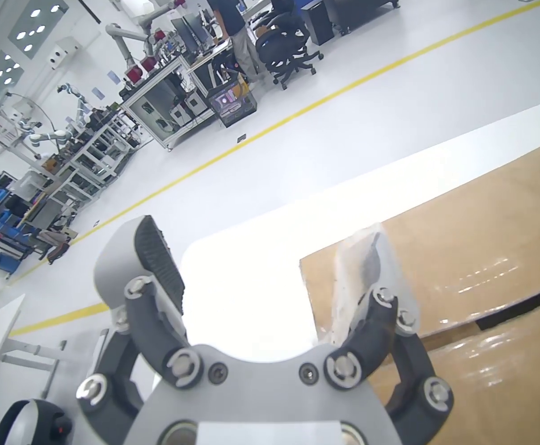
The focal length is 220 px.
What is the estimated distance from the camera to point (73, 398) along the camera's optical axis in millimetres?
1336

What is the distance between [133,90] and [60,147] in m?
2.52

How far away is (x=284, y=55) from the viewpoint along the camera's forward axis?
2446mm

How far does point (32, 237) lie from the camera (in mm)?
3554

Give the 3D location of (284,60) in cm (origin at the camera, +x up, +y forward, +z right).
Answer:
(194.5, 250.6, 18.0)

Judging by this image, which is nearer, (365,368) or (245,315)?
(365,368)

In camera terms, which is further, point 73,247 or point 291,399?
point 73,247

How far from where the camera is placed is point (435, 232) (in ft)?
0.67

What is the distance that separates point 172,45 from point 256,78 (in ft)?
3.90

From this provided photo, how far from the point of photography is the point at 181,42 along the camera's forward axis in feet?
7.44

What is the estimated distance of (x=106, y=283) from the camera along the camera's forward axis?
0.08m

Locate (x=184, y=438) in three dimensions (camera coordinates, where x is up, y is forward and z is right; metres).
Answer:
(-0.053, 0.048, -0.021)

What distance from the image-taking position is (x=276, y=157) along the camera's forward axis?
1.83 metres

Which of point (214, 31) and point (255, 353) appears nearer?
point (255, 353)

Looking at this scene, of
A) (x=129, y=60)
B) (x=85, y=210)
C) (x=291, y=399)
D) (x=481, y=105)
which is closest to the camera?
(x=291, y=399)

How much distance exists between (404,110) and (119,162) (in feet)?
15.90

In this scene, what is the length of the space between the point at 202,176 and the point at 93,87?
5.13m

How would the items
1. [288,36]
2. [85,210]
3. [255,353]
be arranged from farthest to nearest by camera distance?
[85,210] > [288,36] > [255,353]

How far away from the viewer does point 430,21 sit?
1921 millimetres

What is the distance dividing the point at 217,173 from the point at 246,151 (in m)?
0.36

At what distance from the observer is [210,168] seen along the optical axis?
7.625 feet

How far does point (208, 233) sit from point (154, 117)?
2508mm

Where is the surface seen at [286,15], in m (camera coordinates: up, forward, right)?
(2.162, 2.120, 0.171)
